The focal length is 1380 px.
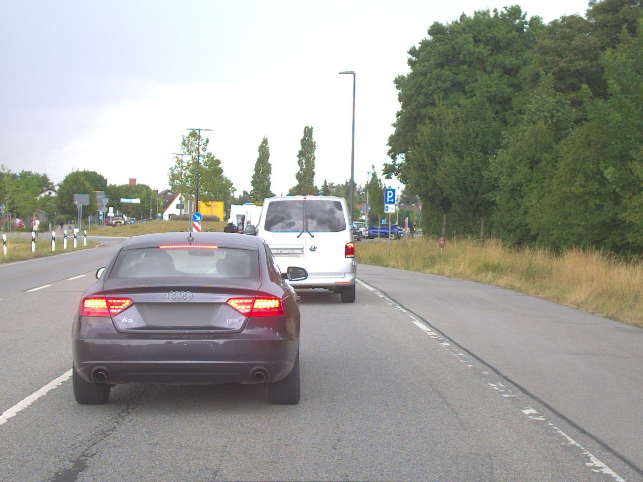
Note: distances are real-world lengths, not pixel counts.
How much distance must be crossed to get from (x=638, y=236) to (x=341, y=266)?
16272 mm

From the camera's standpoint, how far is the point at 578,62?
5851 centimetres

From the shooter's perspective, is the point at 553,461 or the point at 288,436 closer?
the point at 553,461

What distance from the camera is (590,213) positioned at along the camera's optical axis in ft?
131

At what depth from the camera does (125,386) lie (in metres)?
10.4

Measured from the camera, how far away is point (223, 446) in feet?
30.3

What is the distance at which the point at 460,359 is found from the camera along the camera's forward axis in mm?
15129

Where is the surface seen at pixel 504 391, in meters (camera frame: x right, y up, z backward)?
(1.63, -1.33, -12.33)

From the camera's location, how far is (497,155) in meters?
59.4

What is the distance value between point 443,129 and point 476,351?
164ft

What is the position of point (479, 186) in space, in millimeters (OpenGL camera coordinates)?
(6817, 2351, -59555)

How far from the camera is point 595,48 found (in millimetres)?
58585

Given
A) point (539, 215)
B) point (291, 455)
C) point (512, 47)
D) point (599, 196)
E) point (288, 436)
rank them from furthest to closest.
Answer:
1. point (512, 47)
2. point (539, 215)
3. point (599, 196)
4. point (288, 436)
5. point (291, 455)

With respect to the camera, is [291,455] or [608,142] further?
[608,142]

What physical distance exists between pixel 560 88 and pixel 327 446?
45712 mm

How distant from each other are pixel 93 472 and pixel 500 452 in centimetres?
267

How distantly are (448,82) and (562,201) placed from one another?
111 feet

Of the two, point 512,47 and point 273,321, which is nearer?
point 273,321

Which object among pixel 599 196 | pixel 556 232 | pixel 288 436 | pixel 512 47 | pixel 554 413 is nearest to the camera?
pixel 288 436

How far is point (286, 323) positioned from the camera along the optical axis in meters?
10.4

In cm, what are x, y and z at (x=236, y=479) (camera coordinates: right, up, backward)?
(-50, -139, -807)

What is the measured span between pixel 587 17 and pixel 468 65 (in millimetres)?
18871

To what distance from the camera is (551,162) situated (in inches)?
2020
